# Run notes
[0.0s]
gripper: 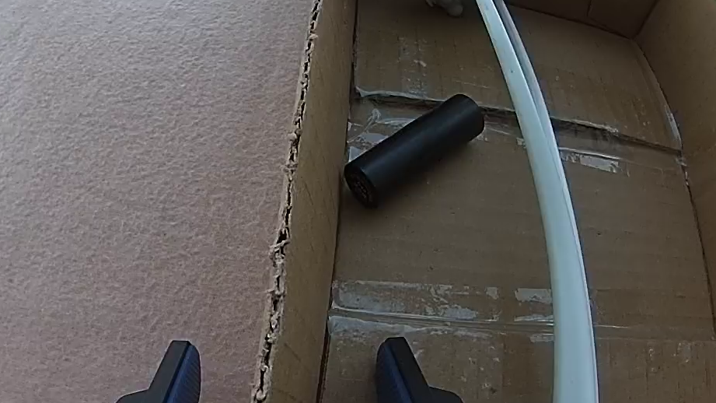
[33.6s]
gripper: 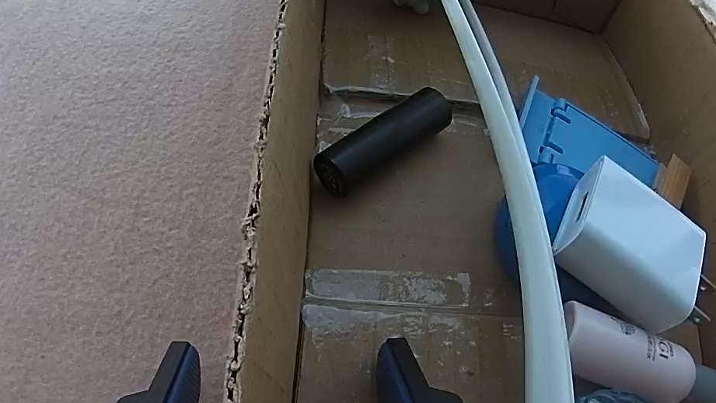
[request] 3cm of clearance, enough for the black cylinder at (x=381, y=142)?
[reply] yes
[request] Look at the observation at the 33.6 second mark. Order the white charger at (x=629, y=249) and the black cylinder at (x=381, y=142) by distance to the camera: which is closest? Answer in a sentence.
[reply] It's the white charger.
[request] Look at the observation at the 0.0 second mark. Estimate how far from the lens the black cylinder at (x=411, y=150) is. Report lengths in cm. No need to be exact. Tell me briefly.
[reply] Somewhere near 14cm.
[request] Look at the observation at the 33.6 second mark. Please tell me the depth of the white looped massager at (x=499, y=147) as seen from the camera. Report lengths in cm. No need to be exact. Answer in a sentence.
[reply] The white looped massager at (x=499, y=147) sits about 12cm away.
